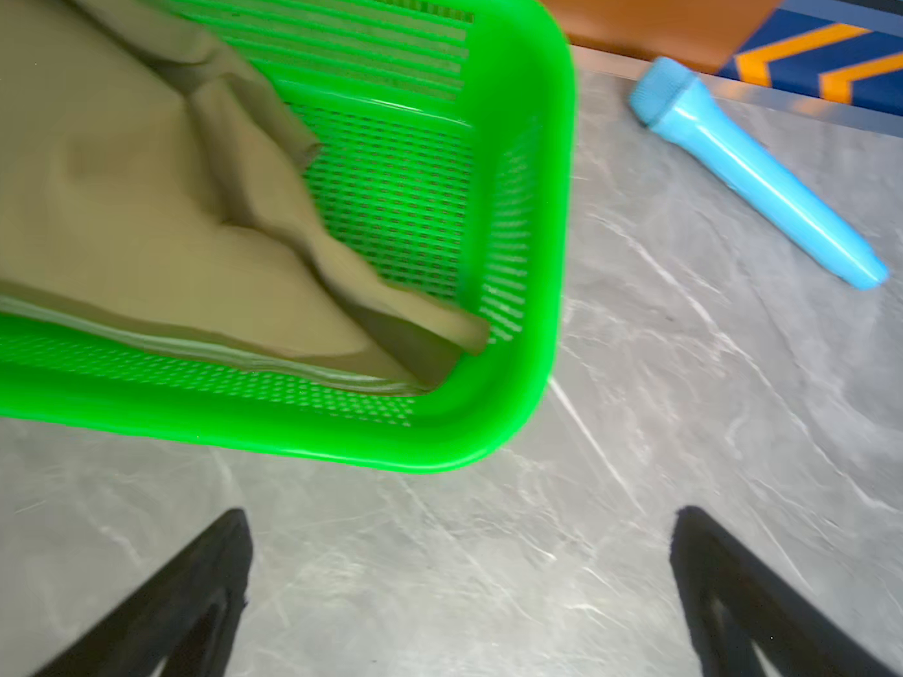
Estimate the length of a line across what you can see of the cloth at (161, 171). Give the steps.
True size ≈ 20.3 cm
Opposite edges: (120, 340), (197, 26)
Size in pixels = √((197 − 120)² + (340 − 26)²) = 323 px
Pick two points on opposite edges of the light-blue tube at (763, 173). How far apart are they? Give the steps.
True size ≈ 23.5 cm
Opposite edges: (643, 77), (888, 274)
Size in pixels = √((888 − 643)² + (274 − 77)²) = 314 px
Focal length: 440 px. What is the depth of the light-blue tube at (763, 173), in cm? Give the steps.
Depth = focal length × true size ÷ size in pixels = 440 × 23.5 ÷ 314 = 32.9 cm
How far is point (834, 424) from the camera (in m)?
0.329
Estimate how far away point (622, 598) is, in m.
0.287
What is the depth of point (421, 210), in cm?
32.2
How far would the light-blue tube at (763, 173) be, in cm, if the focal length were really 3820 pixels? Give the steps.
Depth = focal length × true size ÷ size in pixels = 3820 × 23.5 ÷ 314 = 285.9 cm
